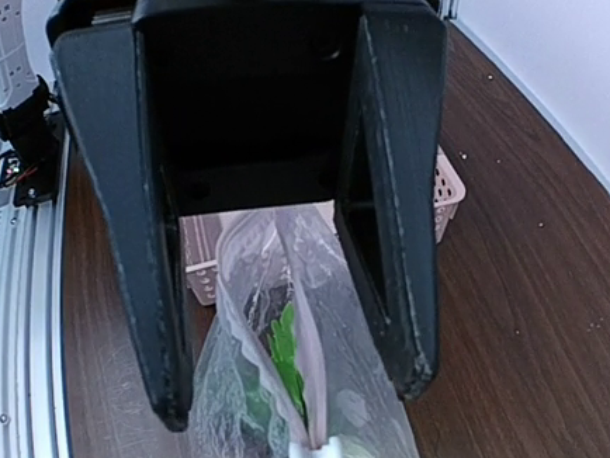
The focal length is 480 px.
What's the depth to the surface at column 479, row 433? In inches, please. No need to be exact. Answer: Approximately 15 inches.
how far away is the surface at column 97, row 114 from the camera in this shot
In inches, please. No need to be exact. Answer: Approximately 3 inches.
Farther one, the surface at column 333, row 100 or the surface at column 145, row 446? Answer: The surface at column 145, row 446.
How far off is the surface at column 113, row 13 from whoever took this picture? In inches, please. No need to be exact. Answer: Approximately 4 inches.
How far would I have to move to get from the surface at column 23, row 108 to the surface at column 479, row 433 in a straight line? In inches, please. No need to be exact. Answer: Approximately 25 inches.
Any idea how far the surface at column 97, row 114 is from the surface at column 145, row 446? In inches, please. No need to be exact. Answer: Approximately 16 inches.
